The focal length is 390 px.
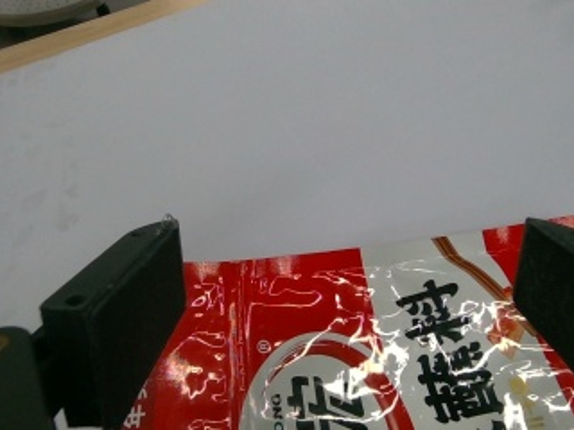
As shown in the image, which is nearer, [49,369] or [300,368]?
[49,369]

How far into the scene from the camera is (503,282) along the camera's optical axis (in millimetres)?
158

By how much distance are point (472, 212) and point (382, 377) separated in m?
0.104

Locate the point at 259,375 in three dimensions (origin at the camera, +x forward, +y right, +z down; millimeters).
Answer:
(152, -11, 63)

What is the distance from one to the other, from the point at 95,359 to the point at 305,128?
8.18 inches

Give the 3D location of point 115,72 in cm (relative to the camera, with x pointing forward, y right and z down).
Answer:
(30.5, -13.1, -11.0)

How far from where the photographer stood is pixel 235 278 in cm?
17.7

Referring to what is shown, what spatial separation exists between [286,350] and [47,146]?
0.684ft

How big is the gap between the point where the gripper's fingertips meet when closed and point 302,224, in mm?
93

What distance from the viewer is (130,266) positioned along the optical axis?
76 millimetres

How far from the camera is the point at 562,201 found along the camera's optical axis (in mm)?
202

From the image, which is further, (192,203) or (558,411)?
(192,203)

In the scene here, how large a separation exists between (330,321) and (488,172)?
132mm

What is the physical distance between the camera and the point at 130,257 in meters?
0.080

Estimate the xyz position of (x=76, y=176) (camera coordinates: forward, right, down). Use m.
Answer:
(0.239, -0.126, -0.023)

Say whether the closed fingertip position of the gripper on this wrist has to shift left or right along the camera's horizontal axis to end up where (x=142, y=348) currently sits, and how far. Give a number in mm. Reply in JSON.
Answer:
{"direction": "left", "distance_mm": 44}

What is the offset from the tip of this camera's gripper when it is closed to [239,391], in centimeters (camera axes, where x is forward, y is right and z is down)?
(3.6, -3.4, 6.0)

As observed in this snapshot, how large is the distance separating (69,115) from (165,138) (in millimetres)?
78

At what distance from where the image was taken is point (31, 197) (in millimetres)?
230

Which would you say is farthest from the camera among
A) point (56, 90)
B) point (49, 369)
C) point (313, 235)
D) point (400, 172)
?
point (56, 90)

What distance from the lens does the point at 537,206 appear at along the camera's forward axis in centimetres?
20.1

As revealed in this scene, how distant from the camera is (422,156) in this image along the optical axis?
22.9 cm

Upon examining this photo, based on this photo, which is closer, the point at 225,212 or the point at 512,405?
the point at 512,405

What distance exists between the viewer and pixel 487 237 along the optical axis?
177 mm

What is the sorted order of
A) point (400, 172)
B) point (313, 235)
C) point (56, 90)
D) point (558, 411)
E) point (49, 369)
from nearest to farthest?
point (49, 369), point (558, 411), point (313, 235), point (400, 172), point (56, 90)

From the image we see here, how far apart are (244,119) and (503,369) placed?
0.203 m

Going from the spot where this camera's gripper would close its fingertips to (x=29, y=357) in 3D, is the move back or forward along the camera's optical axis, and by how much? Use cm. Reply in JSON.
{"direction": "back", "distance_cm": 5.3}
